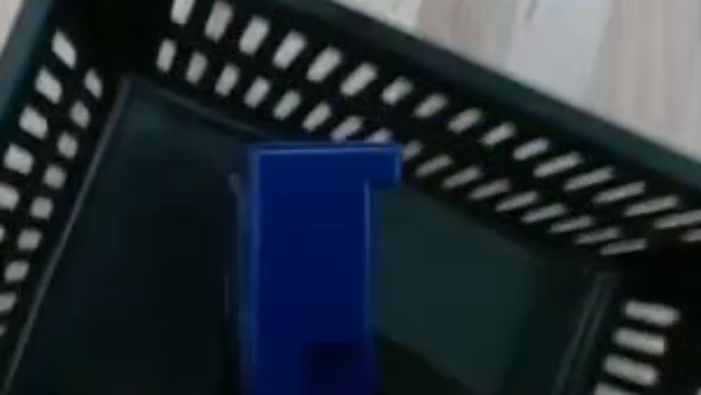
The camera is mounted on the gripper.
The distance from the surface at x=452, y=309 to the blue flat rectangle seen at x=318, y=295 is 111 mm.
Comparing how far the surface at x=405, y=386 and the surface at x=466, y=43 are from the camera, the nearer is the surface at x=405, y=386.
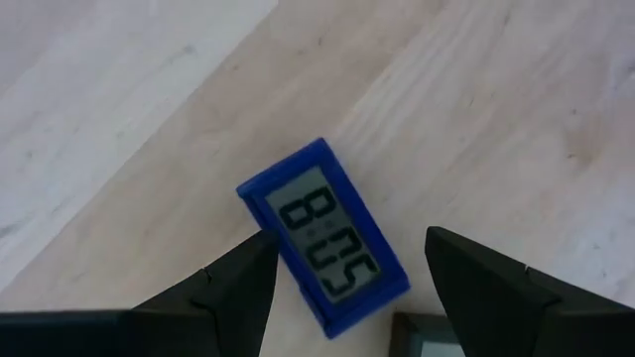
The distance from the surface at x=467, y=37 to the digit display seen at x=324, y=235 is 96 mm.
